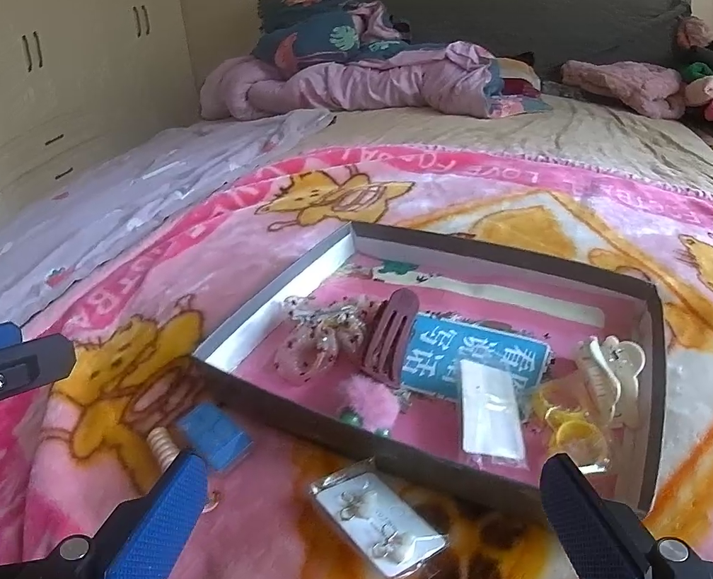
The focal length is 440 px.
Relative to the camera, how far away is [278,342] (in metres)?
0.352

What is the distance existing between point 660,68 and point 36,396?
6.660 ft

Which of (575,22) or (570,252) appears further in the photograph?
(575,22)

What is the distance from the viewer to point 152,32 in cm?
220.2

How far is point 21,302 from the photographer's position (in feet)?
1.636

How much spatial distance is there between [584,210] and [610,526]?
1.796ft

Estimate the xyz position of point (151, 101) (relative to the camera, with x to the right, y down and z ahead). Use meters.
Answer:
(-1.302, -1.235, 2.380)

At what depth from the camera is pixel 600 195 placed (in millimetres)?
565

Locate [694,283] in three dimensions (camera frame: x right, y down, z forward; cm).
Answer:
(35.7, -1.8, 35.9)

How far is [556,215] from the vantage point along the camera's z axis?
1.691 feet

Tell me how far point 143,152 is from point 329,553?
142.9 centimetres

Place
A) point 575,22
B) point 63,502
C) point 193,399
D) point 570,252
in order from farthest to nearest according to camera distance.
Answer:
1. point 575,22
2. point 570,252
3. point 193,399
4. point 63,502

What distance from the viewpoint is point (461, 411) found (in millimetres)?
245

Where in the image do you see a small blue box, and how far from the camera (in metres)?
[218, 435], 0.247 metres

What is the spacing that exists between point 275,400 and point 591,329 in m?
0.256

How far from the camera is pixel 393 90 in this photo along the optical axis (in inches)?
50.60

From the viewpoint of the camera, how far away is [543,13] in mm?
1525

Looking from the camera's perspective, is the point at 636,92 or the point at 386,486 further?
the point at 636,92

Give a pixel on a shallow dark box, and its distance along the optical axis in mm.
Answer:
(307,424), 249 mm
